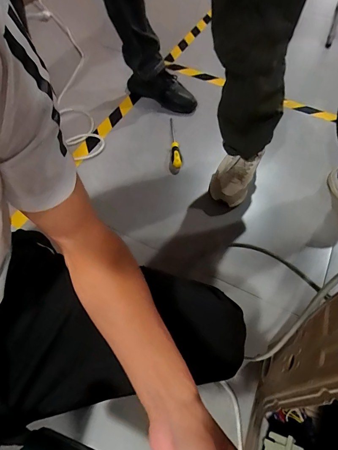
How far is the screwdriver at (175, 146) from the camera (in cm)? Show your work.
Opposite edges: (172, 119), (172, 173)
True size across the view: about 18.3 cm
Size in pixels = 173 - 119 = 54 px
Focal length: about 310 px
Depth = focal length * true size / size in pixels = 310 * 18.3 / 54 = 105.1 cm
